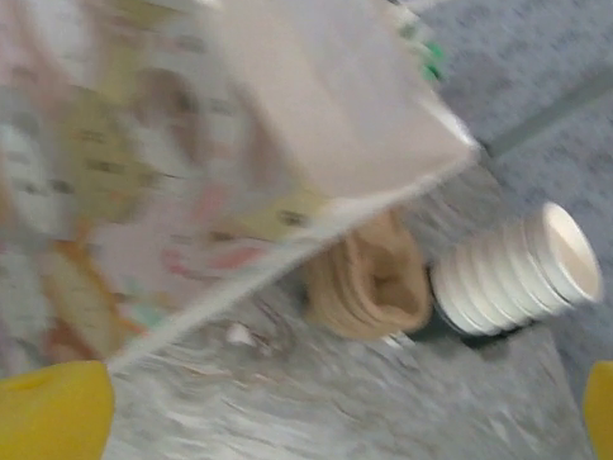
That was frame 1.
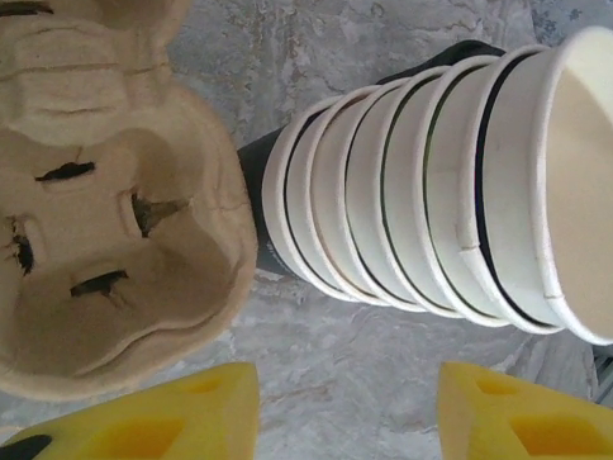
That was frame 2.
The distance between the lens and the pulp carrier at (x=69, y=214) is 20.4 cm.
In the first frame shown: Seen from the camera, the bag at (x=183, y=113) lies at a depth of 14.8 cm.
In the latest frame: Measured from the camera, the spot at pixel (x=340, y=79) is 34.5 cm away.
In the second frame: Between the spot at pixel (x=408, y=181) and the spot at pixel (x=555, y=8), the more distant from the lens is the spot at pixel (x=555, y=8).
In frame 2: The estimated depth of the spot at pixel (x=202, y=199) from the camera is 20.0 cm.
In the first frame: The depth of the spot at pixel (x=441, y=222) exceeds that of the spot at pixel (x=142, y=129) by 54.2 cm.
